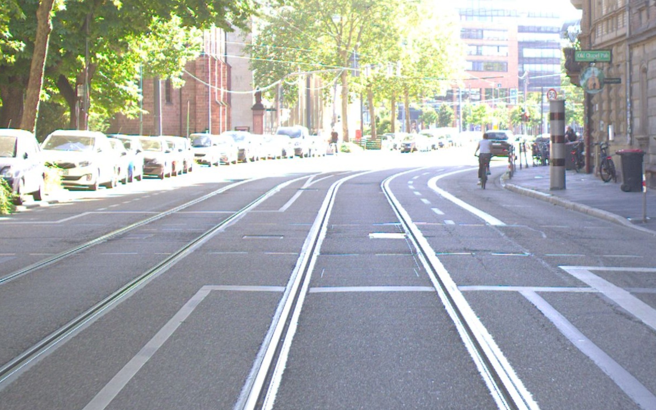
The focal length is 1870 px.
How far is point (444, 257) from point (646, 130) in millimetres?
29192

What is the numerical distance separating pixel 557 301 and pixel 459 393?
236 inches

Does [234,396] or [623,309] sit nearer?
[234,396]

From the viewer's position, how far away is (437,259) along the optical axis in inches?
873

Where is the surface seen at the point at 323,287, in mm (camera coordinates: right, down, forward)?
(-51, 807, 18483)

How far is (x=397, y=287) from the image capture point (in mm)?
18258

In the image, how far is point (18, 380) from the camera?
11827 millimetres

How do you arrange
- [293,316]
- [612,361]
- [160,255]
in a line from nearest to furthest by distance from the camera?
[612,361]
[293,316]
[160,255]

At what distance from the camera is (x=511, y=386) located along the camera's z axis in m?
11.4

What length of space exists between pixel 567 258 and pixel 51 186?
70.2ft

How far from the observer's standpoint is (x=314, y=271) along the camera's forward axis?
2036cm

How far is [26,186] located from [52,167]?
4284 millimetres

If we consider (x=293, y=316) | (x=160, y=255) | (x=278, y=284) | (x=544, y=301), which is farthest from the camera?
(x=160, y=255)

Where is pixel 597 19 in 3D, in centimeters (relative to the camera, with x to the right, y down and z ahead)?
(956, -652, 6592)

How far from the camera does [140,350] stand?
13060 millimetres

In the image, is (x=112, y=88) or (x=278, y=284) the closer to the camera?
(x=278, y=284)

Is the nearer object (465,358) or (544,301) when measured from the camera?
(465,358)

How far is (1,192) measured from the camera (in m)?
35.3

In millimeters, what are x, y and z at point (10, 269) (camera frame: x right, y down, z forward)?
(-3503, 698, 20761)

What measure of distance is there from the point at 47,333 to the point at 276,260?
26.0 feet

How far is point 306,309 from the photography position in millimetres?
16225

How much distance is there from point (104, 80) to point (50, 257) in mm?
43140

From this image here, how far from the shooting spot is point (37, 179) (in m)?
40.5
